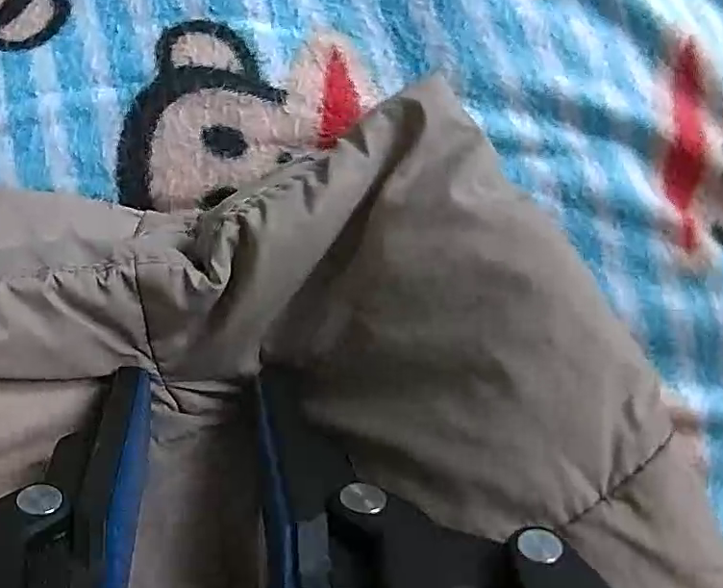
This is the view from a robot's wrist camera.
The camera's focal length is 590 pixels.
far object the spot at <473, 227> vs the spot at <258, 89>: spot at <258, 89>
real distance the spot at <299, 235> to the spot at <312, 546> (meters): 0.06
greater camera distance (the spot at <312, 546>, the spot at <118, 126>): spot at <118, 126>
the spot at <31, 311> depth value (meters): 0.10
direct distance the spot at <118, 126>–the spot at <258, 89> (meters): 0.04
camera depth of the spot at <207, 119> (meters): 0.13
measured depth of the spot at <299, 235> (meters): 0.11
